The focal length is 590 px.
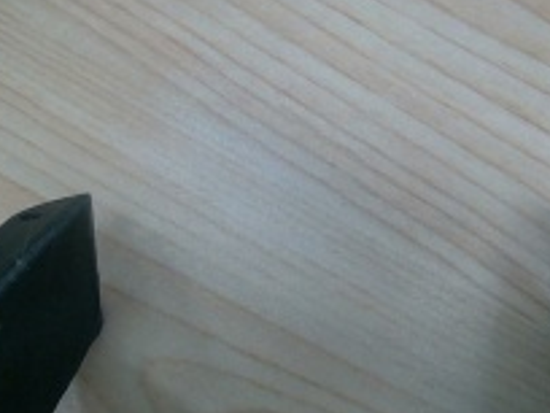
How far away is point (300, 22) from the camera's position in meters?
0.133

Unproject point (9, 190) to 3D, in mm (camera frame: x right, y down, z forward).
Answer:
(-51, -3, 113)

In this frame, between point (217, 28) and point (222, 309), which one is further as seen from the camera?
point (217, 28)

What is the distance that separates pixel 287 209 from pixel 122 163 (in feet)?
0.111

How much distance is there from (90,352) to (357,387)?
0.045 m

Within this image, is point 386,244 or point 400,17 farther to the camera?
point 400,17

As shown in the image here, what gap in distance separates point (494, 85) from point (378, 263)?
0.049m

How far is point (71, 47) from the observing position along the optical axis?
0.129 metres

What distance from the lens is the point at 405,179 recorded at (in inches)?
4.49

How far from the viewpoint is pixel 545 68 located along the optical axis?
4.99 inches

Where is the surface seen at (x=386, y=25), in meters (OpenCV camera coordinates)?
(0.025, -0.041, 0.132)

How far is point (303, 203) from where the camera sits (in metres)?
0.111

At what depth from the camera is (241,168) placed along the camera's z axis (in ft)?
0.377

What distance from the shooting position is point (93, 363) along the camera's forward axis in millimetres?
97

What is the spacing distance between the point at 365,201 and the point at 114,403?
0.187 ft

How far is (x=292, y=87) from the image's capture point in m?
0.124

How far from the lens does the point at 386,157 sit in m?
0.116

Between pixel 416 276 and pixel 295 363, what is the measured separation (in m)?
0.027

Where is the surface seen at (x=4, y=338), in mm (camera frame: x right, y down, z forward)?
(-30, 15, 64)

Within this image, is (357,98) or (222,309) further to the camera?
(357,98)

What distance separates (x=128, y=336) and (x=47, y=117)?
0.051 m

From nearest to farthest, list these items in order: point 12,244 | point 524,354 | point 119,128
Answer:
point 12,244, point 524,354, point 119,128

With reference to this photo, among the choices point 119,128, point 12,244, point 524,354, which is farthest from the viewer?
point 119,128
